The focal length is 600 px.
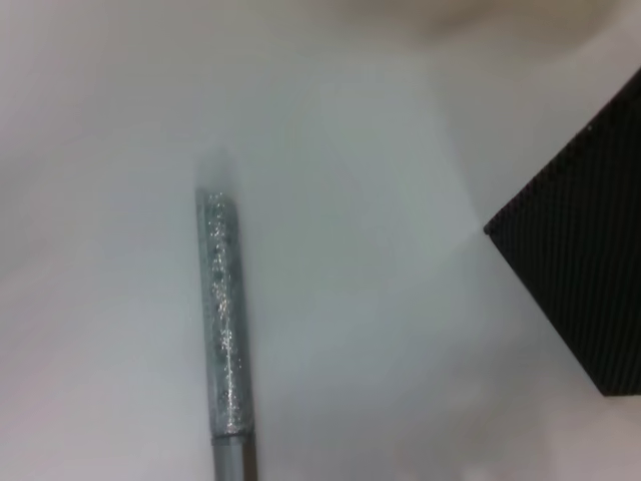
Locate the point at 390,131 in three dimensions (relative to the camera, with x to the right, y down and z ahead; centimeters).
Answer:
(2.4, -4.3, 23.6)

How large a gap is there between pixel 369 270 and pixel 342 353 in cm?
3.1

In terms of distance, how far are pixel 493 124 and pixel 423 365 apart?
0.099 metres

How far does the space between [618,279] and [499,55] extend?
119 mm

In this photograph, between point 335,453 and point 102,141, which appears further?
point 102,141

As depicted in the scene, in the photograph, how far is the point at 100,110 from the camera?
0.232m

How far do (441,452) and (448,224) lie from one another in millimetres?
80

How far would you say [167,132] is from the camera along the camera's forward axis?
0.758ft

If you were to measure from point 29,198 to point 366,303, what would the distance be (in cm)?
12.7

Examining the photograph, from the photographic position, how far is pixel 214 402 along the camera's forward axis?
0.642 ft

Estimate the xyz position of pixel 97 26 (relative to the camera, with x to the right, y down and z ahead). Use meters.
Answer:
(-0.091, -0.085, 0.243)

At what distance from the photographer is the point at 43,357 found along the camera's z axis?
0.671ft

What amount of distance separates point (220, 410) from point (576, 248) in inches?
4.68

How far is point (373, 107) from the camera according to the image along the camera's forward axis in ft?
0.784

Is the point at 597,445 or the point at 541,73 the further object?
the point at 541,73

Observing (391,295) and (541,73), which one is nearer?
(391,295)

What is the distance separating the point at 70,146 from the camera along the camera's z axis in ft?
0.746

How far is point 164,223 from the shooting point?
22.0 centimetres

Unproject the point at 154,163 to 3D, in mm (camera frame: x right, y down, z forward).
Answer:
(-64, -29, 227)

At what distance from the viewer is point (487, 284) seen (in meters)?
0.219

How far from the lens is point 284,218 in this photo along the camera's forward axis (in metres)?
0.223
